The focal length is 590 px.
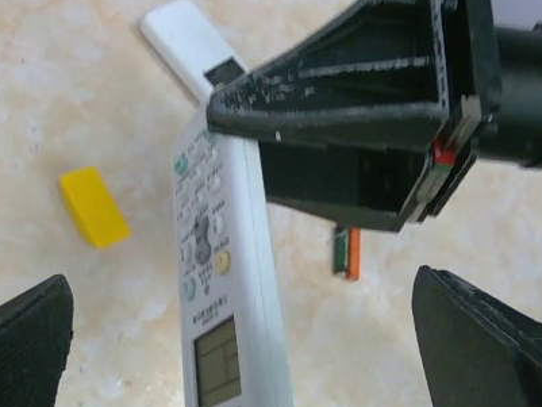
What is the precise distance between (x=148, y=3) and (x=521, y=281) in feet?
1.369

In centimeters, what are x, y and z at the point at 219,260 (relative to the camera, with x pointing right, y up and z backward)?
(-1.7, -1.9, -19.5)

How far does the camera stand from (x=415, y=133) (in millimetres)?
199

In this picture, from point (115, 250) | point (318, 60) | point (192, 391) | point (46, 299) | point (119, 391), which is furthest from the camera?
point (115, 250)

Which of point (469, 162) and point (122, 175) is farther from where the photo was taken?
point (122, 175)

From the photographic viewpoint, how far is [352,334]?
43.7 cm

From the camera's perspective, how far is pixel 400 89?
21.0cm

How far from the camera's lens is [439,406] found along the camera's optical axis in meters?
0.133

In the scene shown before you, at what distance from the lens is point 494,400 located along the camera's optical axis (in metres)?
0.107

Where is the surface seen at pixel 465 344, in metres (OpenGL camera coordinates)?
(0.040, -0.029, -0.120)

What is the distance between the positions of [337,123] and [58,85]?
275mm

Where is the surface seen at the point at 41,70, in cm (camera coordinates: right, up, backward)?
(-16.2, 9.3, -40.5)

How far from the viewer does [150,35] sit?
45.5cm

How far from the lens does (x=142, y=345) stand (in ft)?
1.180

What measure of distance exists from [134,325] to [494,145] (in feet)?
0.779

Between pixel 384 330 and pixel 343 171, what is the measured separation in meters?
0.236

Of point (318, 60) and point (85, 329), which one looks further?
point (85, 329)

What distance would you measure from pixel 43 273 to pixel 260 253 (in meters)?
0.211

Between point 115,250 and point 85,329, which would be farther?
point 115,250

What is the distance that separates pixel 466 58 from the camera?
0.210 meters

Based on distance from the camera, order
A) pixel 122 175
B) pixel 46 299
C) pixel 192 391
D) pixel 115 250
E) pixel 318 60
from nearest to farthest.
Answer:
1. pixel 46 299
2. pixel 192 391
3. pixel 318 60
4. pixel 115 250
5. pixel 122 175

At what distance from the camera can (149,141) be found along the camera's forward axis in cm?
42.3

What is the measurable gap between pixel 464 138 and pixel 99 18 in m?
0.335
